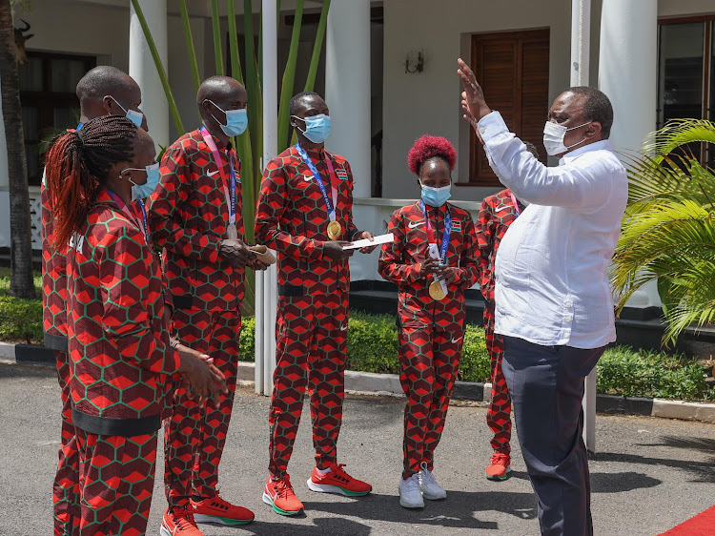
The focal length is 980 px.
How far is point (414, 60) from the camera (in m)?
13.797
